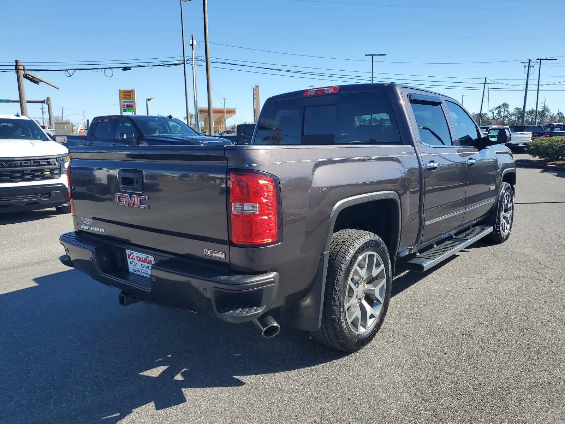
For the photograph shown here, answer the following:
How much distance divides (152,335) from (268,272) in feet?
5.07

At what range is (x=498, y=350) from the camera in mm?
3133

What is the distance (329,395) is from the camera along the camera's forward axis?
2.63 m

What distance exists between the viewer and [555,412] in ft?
7.98

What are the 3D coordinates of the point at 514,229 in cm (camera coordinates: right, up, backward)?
(383, -29, -701)

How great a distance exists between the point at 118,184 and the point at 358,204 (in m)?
1.75

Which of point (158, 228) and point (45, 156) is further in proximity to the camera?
point (45, 156)

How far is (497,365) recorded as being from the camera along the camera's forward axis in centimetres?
293

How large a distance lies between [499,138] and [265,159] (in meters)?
3.64

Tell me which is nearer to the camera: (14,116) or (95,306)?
(95,306)

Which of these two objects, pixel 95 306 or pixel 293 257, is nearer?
pixel 293 257

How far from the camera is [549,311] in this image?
12.4 ft

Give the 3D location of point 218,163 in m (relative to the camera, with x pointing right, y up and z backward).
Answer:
(-0.37, 0.28, -2.43)

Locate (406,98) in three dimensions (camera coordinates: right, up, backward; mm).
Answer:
(1144, 1040, -3902)

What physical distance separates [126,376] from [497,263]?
14.5ft

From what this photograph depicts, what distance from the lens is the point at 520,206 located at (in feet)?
30.2

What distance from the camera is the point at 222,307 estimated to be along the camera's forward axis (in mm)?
2379

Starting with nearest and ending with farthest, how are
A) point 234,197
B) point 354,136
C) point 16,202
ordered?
point 234,197
point 354,136
point 16,202

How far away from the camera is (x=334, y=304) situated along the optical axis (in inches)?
111

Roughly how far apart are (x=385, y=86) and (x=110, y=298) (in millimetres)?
3327

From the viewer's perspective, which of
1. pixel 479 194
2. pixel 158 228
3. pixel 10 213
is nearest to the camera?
pixel 158 228

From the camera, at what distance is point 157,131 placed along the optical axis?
37.9 ft

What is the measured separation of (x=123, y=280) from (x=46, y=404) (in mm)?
851
